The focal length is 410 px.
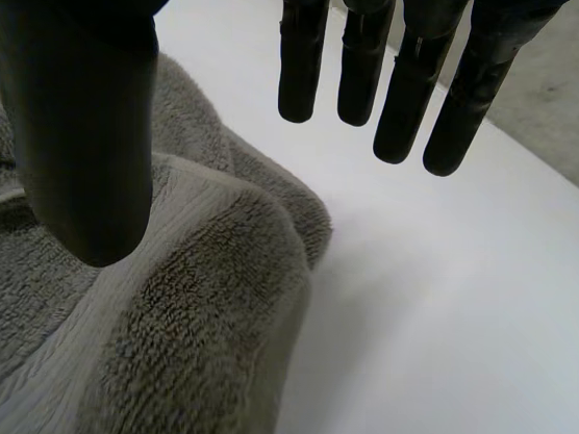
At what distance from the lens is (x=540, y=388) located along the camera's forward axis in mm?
330

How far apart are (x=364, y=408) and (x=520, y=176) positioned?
1.230ft

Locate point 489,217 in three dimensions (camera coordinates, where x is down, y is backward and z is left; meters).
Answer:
(0.000, -0.445, -0.220)

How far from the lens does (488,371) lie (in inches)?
13.08

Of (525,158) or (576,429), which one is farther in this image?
(525,158)

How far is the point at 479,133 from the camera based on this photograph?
0.543 meters

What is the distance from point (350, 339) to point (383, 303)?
0.049 m

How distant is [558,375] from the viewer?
0.344 meters

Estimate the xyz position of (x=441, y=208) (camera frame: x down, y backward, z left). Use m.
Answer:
(-0.009, -0.431, -0.160)

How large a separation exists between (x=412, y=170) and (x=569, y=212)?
21.2cm

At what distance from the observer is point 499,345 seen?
0.351 metres

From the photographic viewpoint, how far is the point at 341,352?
305mm

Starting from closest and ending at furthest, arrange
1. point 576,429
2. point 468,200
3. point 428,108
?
point 576,429 → point 468,200 → point 428,108

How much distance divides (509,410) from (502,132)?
1.299ft

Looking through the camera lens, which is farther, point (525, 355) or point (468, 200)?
point (468, 200)

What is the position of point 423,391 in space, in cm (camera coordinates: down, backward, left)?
(13.2, -30.6, -10.1)

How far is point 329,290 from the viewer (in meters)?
0.331

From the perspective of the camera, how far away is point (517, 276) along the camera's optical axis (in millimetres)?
404

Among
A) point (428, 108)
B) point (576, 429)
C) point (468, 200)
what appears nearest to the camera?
point (576, 429)

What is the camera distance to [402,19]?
25.08 inches

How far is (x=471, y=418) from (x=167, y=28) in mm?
498

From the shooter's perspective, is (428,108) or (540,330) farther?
(428,108)

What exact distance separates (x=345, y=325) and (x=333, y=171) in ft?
0.533
